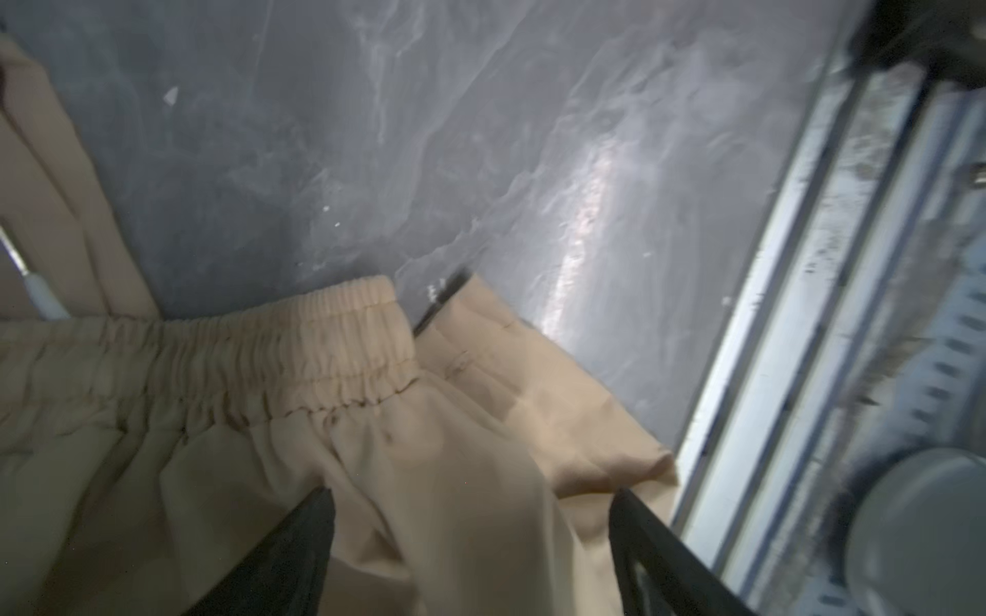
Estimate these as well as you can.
[request] the gathered waistband located at (316,351) less than 32 millimetres from the end effector fingertips
Format: JSON
[reply] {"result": false}
